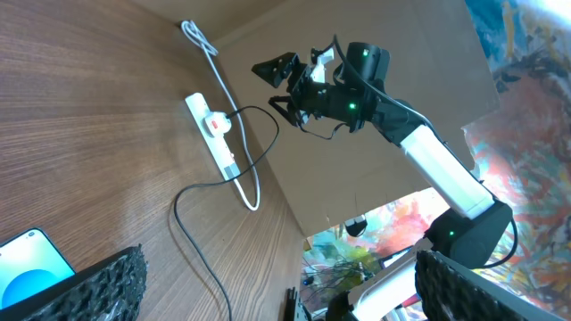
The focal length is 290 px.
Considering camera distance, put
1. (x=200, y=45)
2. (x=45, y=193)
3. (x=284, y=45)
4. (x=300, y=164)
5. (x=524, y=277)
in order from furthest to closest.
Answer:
1. (x=524, y=277)
2. (x=300, y=164)
3. (x=284, y=45)
4. (x=200, y=45)
5. (x=45, y=193)

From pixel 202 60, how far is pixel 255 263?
0.586 m

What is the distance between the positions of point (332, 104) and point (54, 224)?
1.282 feet

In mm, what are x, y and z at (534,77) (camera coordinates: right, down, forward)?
(2105, -714, 2421)

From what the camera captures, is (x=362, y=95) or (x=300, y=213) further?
(x=300, y=213)

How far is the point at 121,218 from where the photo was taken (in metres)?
0.330

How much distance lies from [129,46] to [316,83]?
0.331 meters

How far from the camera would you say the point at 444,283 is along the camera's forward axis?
0.082 m

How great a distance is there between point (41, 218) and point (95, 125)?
0.140 meters

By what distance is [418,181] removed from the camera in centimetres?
101.4

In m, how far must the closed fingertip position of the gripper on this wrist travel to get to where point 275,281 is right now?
0.615

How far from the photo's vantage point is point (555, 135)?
8.126 ft

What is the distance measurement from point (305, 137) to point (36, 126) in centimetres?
80.5

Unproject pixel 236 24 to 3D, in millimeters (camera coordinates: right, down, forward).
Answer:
(-159, -442, 929)

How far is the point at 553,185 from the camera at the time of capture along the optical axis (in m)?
2.541

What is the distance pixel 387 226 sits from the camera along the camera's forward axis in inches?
105.07

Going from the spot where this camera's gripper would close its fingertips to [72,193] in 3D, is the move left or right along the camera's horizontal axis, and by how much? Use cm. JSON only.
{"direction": "left", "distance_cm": 21.3}

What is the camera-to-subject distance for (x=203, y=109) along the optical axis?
63.1 centimetres

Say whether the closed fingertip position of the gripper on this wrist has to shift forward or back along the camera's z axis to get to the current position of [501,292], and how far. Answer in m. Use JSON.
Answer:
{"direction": "back", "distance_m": 0.029}

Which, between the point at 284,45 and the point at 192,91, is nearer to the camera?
the point at 192,91

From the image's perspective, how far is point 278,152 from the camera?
1.044 metres

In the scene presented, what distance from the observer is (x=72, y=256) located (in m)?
0.261

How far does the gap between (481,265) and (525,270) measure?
311.0 centimetres

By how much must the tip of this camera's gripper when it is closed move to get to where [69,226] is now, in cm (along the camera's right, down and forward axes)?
(-20.3, 2.7, 17.4)

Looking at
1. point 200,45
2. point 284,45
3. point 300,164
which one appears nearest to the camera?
point 200,45

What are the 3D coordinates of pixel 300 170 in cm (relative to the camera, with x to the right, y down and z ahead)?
(5.1, 3.4, 105.1)
